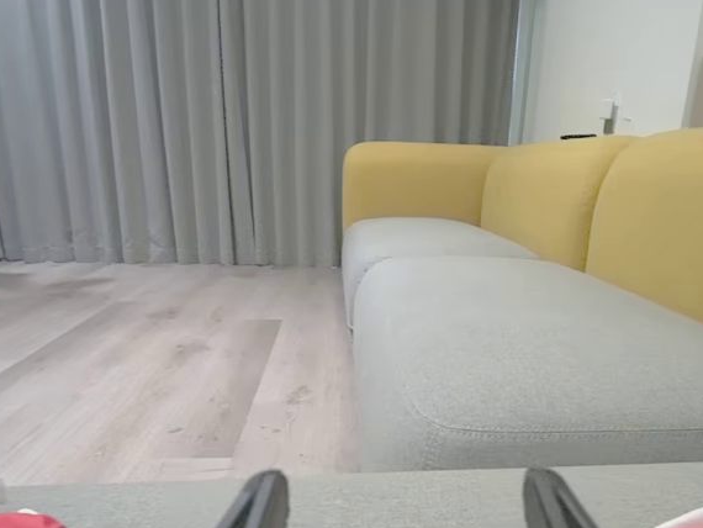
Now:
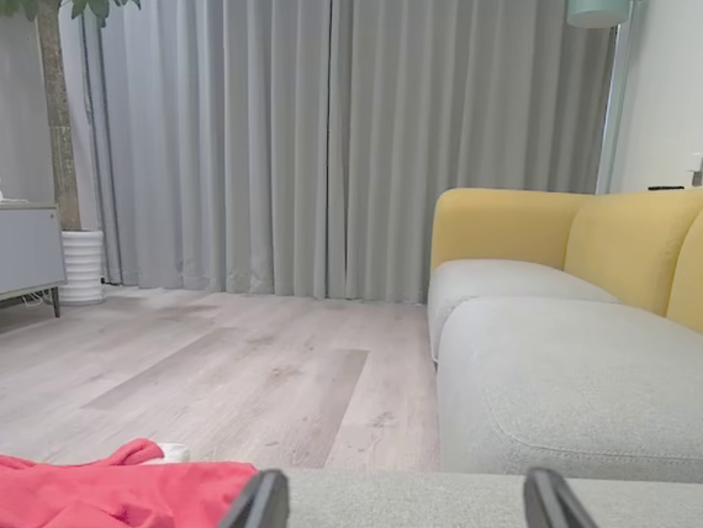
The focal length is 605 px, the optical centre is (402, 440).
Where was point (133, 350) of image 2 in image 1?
[17, 334]
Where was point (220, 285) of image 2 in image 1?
[116, 255]
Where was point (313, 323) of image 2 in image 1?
[221, 293]
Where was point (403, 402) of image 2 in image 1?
[320, 374]
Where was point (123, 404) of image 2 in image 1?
[4, 395]
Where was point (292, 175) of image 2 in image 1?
[187, 132]
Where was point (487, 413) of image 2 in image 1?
[401, 391]
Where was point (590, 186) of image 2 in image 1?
[502, 137]
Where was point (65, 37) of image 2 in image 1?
out of view
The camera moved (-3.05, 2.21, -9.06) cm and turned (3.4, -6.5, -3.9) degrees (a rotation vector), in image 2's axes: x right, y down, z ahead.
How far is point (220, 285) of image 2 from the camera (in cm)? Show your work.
In image 1: (116, 255)
Lens distortion: small
Without the rotation = (116, 255) rotated by (-3.4, 6.5, 3.9) degrees = (211, 285)
Shift in x = 211 - 220 = -9 px, too small to triangulate
Depth: about 363.9 cm
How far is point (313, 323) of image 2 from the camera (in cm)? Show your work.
In image 1: (221, 293)
Lens distortion: small
Without the rotation = (221, 293) rotated by (-3.4, 6.5, 3.9) degrees = (304, 325)
Shift in x = 304 - 313 = -9 px, too small to triangulate
Depth: about 288.2 cm
